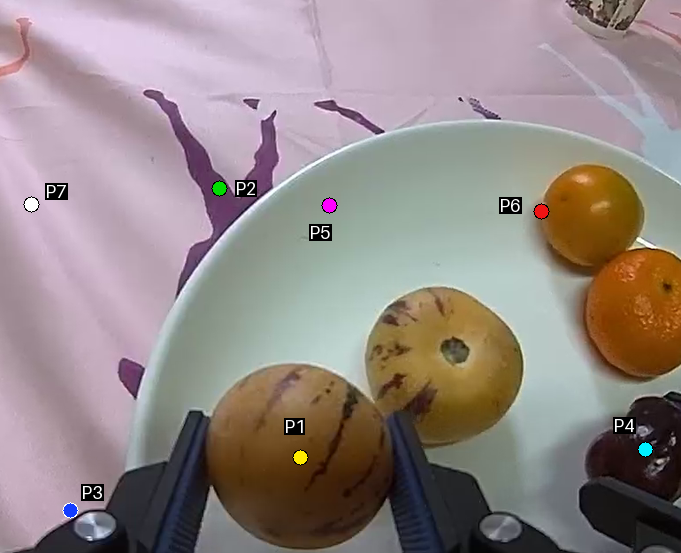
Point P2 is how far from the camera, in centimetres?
22.0 cm
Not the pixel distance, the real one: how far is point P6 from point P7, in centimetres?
21.1 cm
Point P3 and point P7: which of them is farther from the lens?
point P7
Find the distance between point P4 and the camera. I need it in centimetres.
12.0 cm
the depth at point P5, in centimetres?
18.2 cm
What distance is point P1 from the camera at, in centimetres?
9.6 cm
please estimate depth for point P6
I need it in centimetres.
19.9 cm
